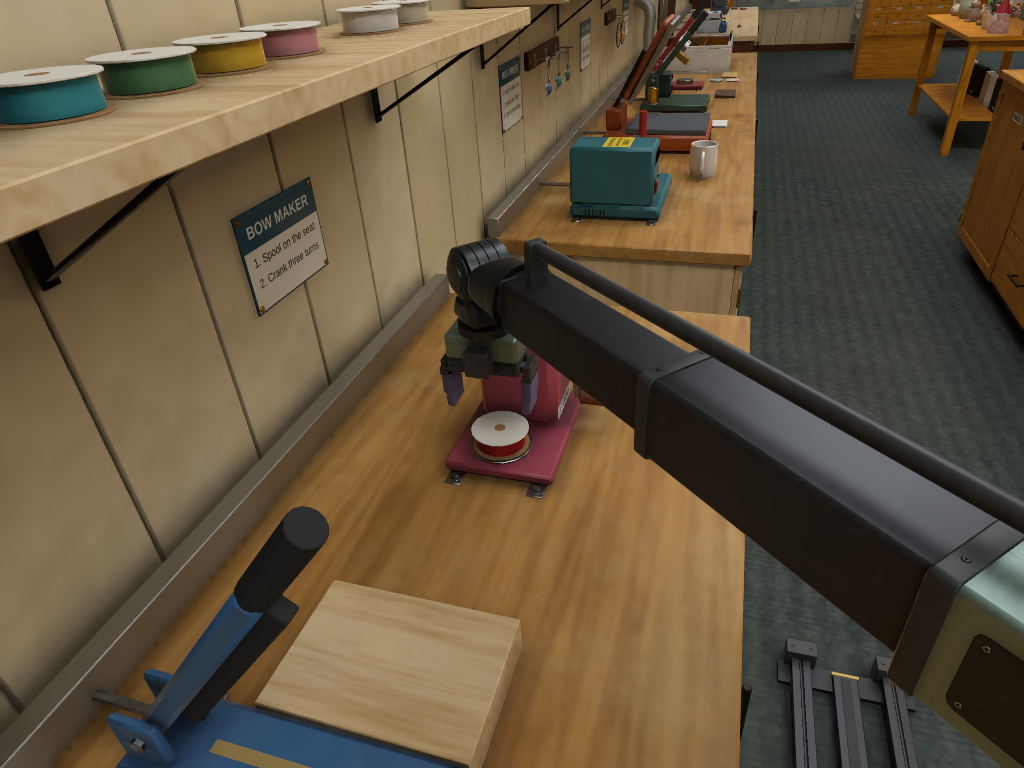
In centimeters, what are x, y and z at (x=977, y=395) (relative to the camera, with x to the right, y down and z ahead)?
(176.6, 4.4, 257.1)

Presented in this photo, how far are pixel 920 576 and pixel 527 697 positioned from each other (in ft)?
1.42

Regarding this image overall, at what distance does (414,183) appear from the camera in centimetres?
136.6

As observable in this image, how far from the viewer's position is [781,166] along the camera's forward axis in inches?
203.74

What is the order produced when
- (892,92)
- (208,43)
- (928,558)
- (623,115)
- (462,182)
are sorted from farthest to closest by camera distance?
1. (892,92)
2. (623,115)
3. (462,182)
4. (208,43)
5. (928,558)

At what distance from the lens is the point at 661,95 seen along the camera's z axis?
3.00 metres

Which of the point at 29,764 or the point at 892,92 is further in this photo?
the point at 892,92

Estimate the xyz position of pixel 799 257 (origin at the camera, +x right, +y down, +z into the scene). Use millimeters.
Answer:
(1585, -698, 3736)

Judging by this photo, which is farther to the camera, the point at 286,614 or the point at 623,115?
the point at 623,115

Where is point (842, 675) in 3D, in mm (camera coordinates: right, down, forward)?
(788, 695, 1616)

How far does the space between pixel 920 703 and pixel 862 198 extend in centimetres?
375.7

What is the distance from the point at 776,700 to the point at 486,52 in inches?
67.30

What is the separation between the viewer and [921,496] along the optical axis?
40.1 cm

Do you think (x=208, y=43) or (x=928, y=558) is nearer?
(x=928, y=558)

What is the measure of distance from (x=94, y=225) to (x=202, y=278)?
6.32 inches

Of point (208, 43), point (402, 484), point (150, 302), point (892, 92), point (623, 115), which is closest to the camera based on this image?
point (208, 43)

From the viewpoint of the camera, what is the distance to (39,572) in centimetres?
66.9

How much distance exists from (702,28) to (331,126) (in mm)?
4877

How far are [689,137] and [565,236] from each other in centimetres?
85.0

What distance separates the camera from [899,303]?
10.570 ft

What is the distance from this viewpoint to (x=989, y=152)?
333.4 cm

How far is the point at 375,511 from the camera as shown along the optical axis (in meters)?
0.92

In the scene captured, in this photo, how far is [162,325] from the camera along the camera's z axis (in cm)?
78.3
